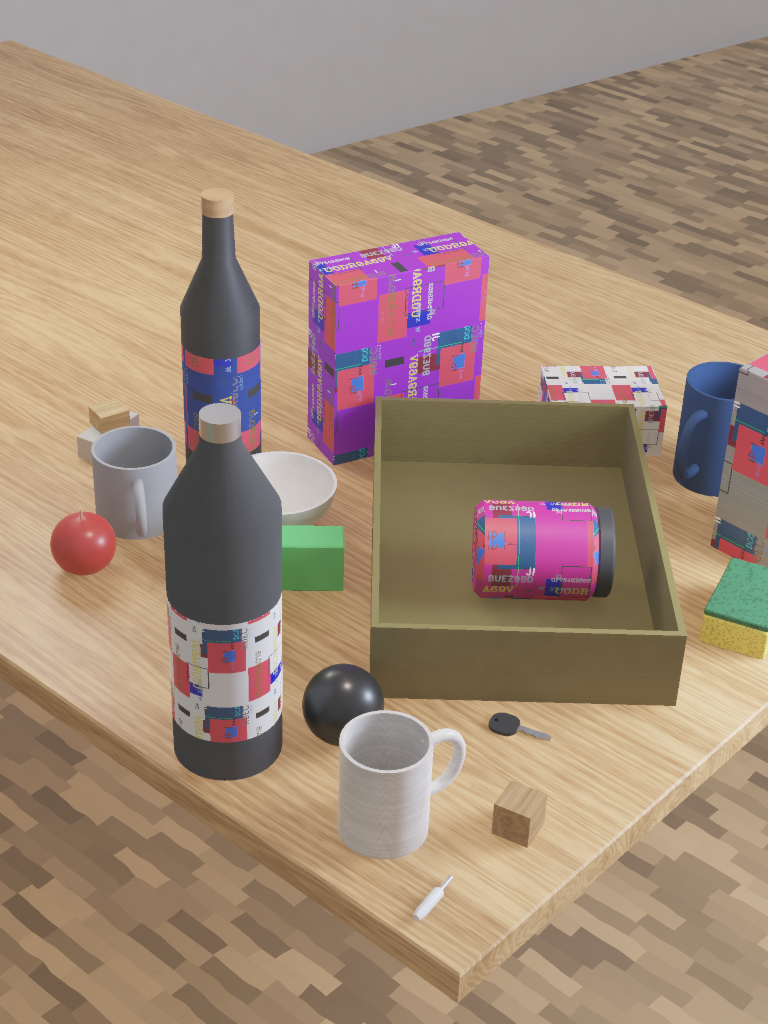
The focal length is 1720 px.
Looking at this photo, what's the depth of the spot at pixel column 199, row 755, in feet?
4.4 feet
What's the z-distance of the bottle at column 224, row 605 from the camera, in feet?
4.2 feet
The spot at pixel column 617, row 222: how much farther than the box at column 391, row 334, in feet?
8.7 feet
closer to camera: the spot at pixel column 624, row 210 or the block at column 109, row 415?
the block at column 109, row 415
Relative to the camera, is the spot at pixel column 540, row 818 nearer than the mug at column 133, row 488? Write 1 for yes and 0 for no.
1
